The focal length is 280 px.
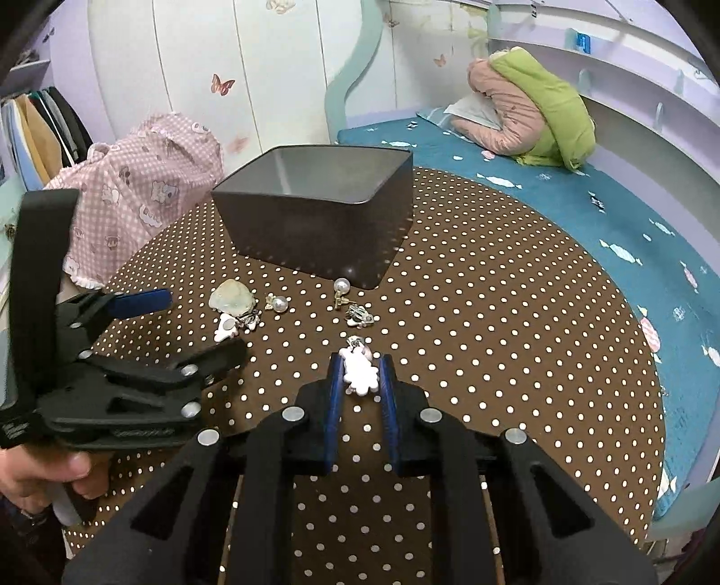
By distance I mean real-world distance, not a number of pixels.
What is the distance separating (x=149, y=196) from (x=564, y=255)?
0.984 meters

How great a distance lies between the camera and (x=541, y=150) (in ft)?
2.944

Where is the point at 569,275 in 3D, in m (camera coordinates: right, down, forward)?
(0.174, -0.015, 0.182)

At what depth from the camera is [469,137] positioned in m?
1.132

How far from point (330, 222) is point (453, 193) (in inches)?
6.88

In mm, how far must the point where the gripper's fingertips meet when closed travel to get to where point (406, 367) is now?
36

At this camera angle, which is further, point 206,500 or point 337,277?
point 337,277

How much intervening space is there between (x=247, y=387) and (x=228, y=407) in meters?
0.018

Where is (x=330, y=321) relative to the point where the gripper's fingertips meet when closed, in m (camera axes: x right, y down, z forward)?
(-0.020, -0.018, 0.053)

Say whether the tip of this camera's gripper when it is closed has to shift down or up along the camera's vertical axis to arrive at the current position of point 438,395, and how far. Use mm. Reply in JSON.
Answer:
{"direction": "down", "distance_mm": 19}

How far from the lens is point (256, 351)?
171 mm

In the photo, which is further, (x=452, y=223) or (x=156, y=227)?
(x=156, y=227)

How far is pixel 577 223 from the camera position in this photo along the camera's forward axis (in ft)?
2.190

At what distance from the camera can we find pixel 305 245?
7.51 inches

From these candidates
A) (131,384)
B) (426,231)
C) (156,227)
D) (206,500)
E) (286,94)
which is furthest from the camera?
(286,94)

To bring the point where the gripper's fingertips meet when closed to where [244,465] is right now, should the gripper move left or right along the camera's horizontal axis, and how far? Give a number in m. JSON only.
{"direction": "left", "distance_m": 0.032}

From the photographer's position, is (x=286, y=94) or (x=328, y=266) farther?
(x=286, y=94)

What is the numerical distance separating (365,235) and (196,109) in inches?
57.06

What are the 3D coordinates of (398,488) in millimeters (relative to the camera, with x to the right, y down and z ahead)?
(19, 93, 109)

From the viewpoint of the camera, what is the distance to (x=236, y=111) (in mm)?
1081

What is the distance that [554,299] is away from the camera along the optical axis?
6.70 inches

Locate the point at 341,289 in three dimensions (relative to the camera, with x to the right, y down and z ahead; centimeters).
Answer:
(-1.3, -0.3, 19.0)

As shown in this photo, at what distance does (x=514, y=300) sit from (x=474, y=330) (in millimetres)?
42

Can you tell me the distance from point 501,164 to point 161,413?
125.9cm

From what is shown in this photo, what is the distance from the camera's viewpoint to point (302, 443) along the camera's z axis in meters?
0.065

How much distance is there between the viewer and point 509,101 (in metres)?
0.848

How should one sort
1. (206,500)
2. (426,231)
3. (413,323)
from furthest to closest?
(426,231), (413,323), (206,500)
